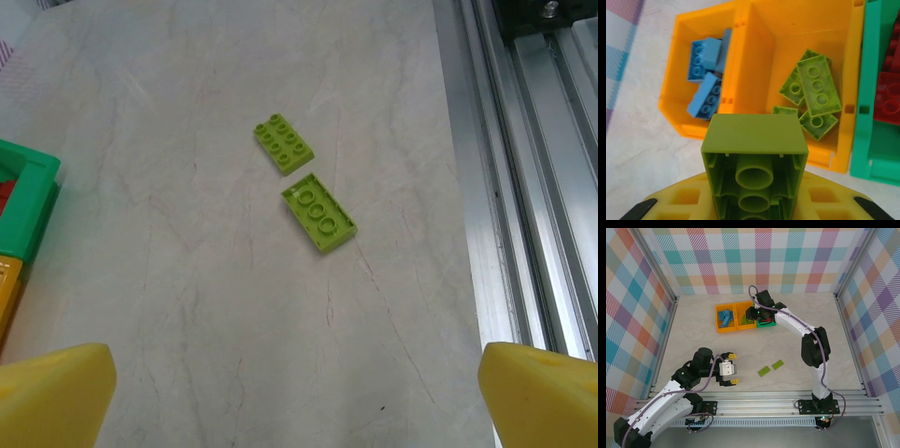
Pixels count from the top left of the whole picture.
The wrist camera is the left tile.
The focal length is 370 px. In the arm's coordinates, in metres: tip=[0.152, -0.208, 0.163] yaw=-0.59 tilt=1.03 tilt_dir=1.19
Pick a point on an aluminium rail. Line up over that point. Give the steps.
Aluminium rail: at (523, 187)
Going straight down, the gripper lands at: (377, 409)
Gap right in the picture ≈ 0.118 m
Gap up in the picture ≈ 0.135 m
Picture right, in the arm's axes = (cos(yaw), sin(yaw)) = (cos(-0.59), sin(-0.59)) = (0.831, -0.556)
Picture up, in the arm's axes = (-sin(yaw), cos(yaw)) = (0.556, 0.831)
Move = gap right × picture right + gap up × picture up = 0.118 × (0.831, -0.556) + 0.135 × (0.556, 0.831) = (0.173, 0.047) m
Target = tip + move = (0.152, -0.208) + (0.173, 0.047) = (0.325, -0.161) m
Length of the move = √(0.173² + 0.047²) = 0.179 m
Lined up before the move (within 0.02 m)? 0.179 ≥ 0.02, so no
